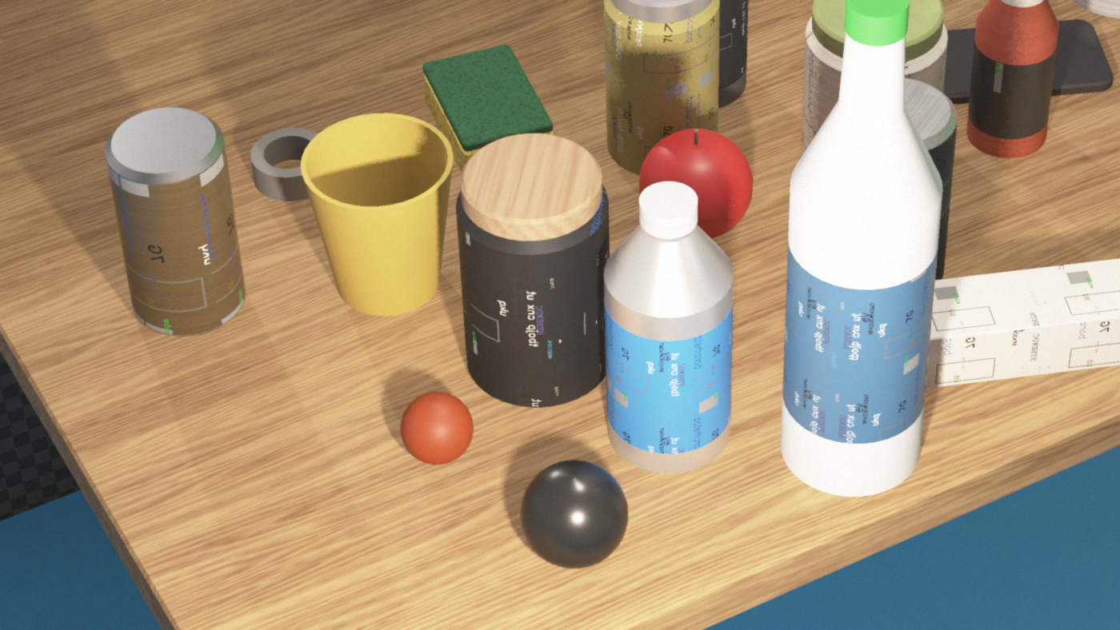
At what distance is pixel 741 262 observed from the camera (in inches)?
63.88

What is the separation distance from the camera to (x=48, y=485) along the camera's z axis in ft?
8.693

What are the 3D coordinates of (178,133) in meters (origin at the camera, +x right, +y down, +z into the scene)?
(-0.212, -0.101, 1.532)

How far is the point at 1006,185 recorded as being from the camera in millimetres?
1667

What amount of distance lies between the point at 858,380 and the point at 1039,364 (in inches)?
6.42

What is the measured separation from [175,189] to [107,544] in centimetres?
116.7

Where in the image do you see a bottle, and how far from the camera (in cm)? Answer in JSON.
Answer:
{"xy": [668, 337], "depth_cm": 142.9}

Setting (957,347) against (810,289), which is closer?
(810,289)

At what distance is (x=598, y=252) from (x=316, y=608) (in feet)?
0.790

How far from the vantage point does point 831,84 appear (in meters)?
1.620

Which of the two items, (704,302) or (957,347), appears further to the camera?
(957,347)

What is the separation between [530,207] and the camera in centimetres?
145.0

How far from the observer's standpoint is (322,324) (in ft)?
5.228

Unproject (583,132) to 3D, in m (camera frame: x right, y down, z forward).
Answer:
(0.015, -0.114, 1.716)

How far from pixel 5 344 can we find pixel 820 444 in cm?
48.3

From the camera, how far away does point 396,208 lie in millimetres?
1527

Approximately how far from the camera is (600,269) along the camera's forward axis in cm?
148.8
